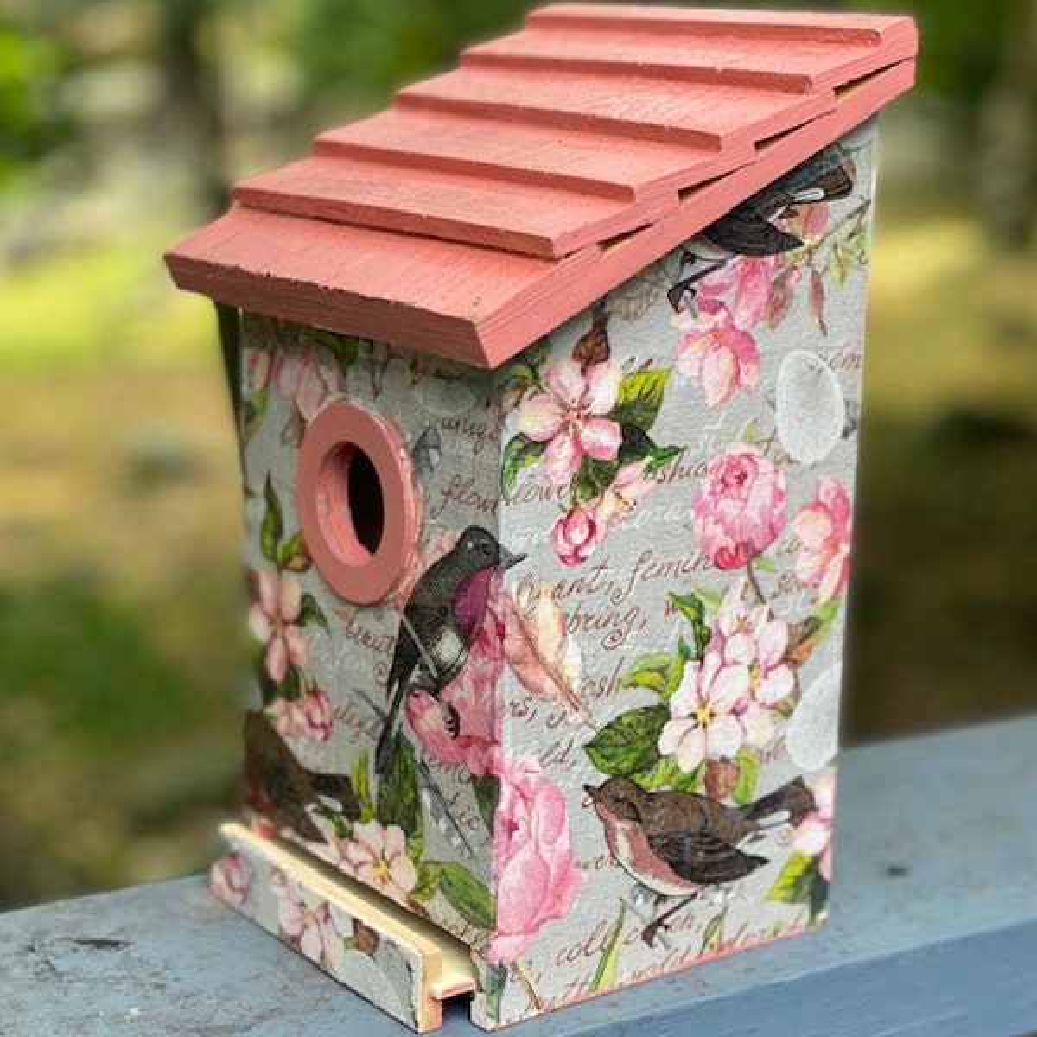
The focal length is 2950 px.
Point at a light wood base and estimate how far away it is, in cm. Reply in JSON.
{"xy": [344, 927], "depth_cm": 87.0}
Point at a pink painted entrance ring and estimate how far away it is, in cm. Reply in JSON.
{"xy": [356, 502], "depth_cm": 92.3}
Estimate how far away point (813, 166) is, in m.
0.850
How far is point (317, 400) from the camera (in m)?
0.874
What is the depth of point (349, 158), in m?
0.896
